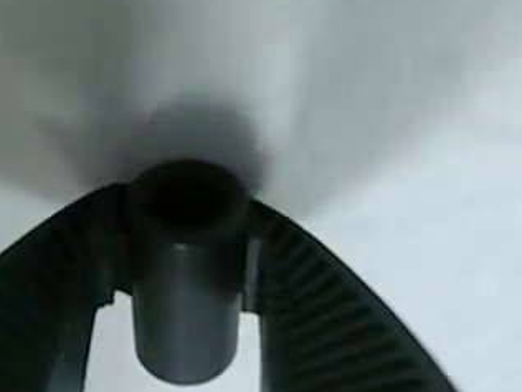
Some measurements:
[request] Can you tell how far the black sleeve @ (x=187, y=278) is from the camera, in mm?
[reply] 119
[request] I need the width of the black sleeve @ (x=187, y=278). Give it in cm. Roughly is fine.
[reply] 2
